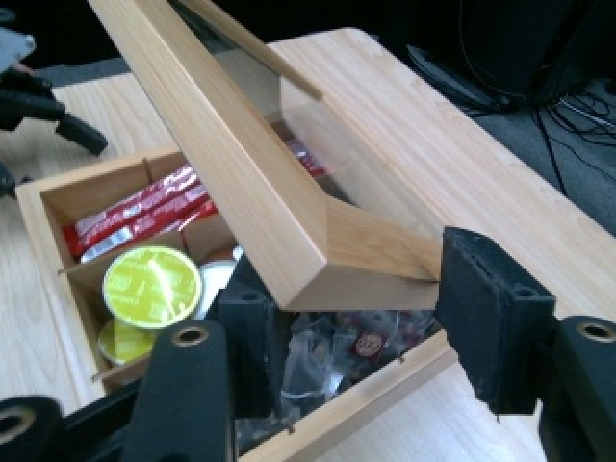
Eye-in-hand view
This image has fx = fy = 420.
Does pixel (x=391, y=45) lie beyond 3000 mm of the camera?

No

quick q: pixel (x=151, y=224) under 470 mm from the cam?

Yes

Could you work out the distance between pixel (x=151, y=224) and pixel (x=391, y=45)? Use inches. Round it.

Approx. 58 in

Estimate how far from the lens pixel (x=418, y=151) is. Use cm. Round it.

Approx. 45 cm

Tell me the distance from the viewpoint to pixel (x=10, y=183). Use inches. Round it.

Approx. 12 in

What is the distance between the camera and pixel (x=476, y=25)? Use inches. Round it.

Approx. 56 in

